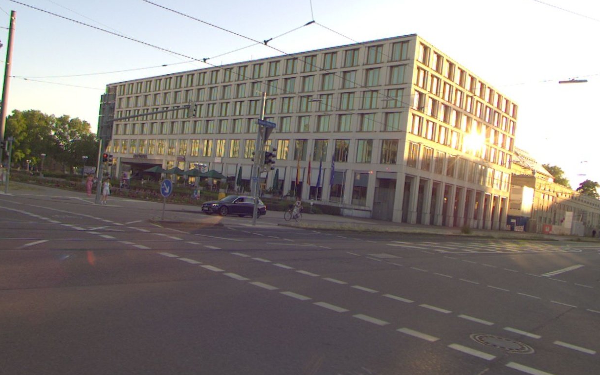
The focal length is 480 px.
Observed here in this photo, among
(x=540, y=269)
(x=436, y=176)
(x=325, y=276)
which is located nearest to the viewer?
(x=325, y=276)

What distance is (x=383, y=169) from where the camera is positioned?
62.3m

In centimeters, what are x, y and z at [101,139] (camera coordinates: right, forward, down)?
(-1298, 3142, -306)

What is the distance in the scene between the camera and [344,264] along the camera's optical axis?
12.1 m

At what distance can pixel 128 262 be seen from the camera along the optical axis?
336 inches

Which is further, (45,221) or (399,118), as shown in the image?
(399,118)

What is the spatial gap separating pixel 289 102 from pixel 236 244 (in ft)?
207

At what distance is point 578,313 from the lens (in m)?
9.90

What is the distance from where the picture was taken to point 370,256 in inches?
588

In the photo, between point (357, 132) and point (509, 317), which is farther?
point (357, 132)

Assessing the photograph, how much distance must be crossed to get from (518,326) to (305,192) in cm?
6326

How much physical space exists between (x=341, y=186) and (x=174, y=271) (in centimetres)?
5109

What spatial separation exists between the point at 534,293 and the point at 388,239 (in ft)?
37.8

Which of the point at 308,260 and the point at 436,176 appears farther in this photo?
the point at 436,176

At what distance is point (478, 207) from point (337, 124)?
1162 inches

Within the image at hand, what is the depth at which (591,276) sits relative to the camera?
1824 centimetres

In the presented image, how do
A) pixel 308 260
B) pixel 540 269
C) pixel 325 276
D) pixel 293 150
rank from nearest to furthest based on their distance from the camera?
1. pixel 325 276
2. pixel 308 260
3. pixel 540 269
4. pixel 293 150

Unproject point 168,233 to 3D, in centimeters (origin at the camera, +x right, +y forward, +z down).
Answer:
(-391, 1424, 132)

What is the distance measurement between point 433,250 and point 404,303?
39.8 ft

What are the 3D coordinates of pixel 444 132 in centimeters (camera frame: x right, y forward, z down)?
(2052, 6900, -750)

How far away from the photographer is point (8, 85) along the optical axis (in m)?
34.5

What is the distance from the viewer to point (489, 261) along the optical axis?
18915 millimetres

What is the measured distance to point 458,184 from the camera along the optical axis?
72.7m
